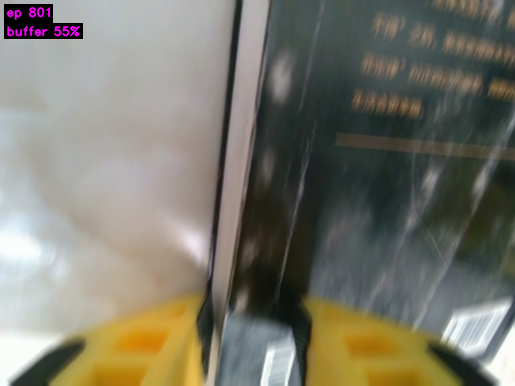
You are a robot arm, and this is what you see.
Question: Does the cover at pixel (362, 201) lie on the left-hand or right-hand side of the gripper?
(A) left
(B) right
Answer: (B) right

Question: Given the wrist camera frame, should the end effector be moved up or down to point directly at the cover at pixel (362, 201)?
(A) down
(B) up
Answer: (B) up

